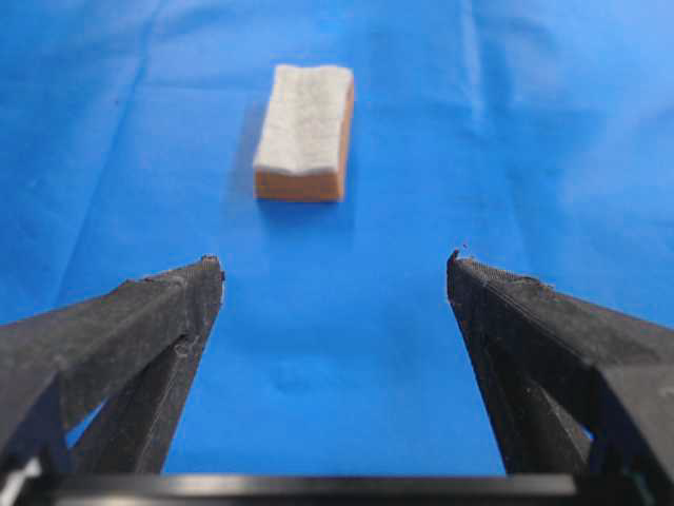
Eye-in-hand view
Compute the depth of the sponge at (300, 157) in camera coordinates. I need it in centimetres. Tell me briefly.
The camera sees the sponge at (300, 157) at a depth of 42.2 centimetres.
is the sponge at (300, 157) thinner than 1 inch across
no
